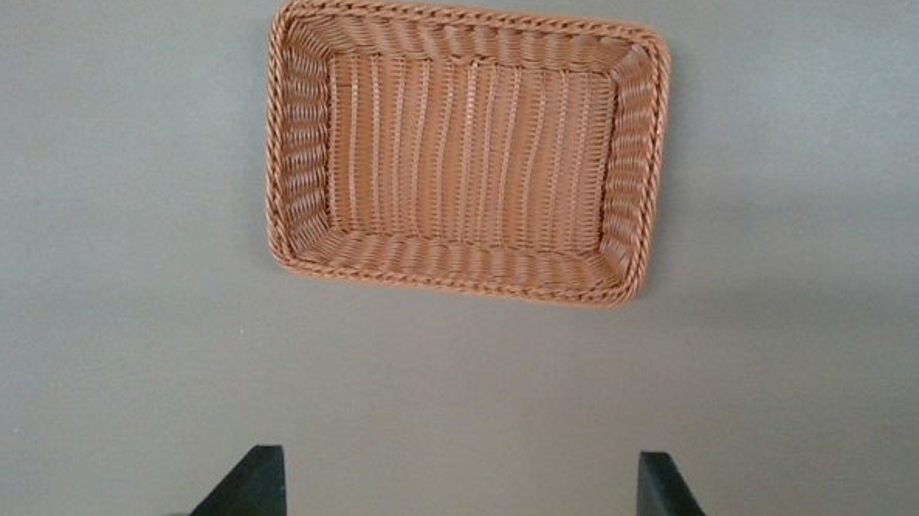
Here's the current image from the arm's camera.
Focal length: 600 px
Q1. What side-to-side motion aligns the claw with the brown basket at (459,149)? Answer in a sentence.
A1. Measured left/right from the fingertips, the brown basket sits 0.030 metres left.

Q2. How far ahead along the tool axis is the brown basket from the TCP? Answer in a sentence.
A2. Only counting the approach direction, the brown basket is forward of the fingertip plane by 0.428 metres.

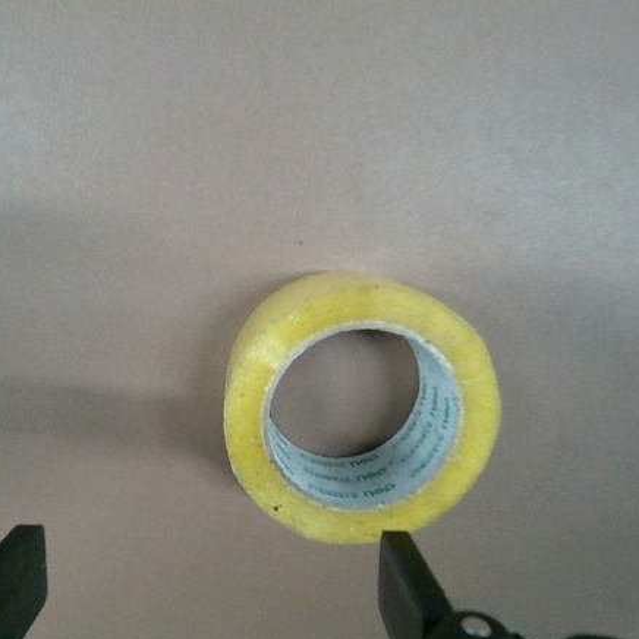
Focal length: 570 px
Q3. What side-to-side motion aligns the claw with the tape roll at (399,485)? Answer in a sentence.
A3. Measured left/right from the fingertips, the tape roll sits 0.073 metres right.

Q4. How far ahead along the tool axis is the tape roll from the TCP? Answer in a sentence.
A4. Only counting the approach direction, the tape roll is forward of the fingertip plane by 0.073 metres.

